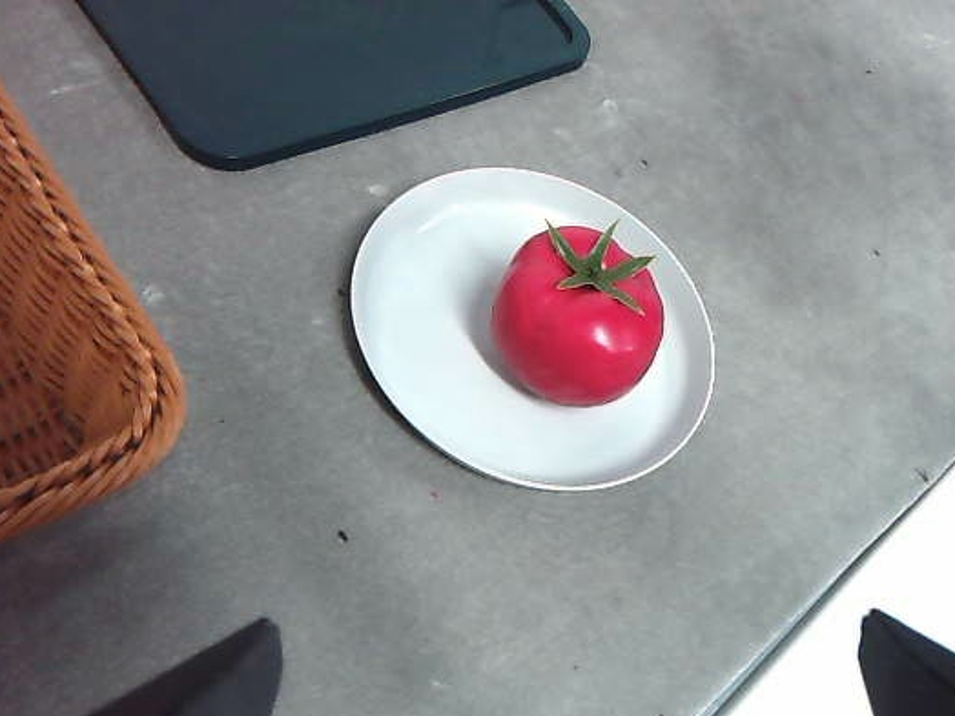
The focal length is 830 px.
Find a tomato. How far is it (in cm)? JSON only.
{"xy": [578, 319], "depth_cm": 36.8}
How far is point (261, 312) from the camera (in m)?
0.378
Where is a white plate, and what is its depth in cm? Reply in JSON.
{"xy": [436, 254], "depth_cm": 42.2}
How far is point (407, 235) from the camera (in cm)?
41.6
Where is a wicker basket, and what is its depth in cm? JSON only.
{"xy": [79, 383], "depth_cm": 30.8}
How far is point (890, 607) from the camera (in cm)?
42.4
